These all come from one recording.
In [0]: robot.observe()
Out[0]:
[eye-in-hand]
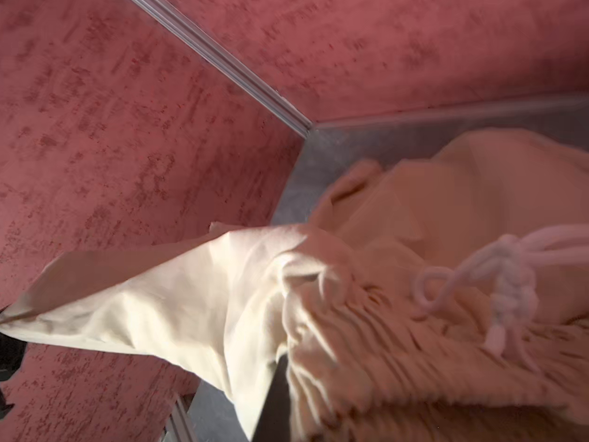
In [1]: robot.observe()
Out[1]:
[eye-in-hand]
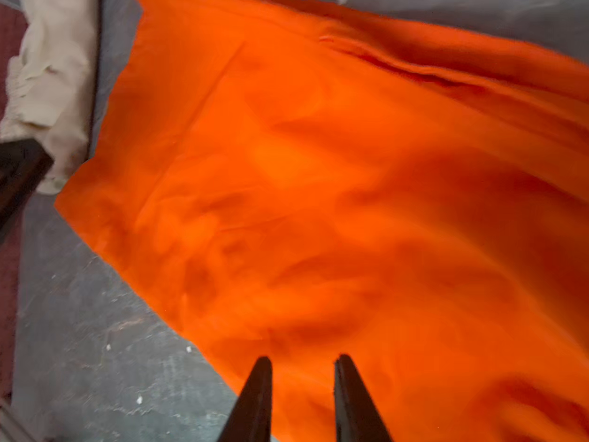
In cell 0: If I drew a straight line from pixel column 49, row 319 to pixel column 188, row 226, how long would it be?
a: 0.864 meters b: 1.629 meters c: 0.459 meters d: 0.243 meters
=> c
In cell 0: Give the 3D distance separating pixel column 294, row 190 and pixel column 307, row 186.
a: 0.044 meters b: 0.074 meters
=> a
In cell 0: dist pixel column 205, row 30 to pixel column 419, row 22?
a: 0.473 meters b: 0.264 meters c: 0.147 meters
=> a
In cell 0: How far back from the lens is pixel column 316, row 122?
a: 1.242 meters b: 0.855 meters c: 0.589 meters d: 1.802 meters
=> b
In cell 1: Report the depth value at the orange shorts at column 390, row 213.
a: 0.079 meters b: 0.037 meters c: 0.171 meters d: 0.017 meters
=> c
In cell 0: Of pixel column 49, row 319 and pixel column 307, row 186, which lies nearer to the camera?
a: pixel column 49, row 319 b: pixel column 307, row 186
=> a
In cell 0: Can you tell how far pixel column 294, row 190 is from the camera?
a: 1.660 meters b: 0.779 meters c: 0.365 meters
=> b
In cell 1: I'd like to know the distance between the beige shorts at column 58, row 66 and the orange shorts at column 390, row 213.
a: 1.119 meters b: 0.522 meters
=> b
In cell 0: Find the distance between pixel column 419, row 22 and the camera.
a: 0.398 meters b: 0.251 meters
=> a
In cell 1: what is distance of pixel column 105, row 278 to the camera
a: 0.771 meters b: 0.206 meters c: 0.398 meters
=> c
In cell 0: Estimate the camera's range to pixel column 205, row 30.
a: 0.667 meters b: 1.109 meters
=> a
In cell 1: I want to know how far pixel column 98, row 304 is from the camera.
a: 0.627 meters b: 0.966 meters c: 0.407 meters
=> c
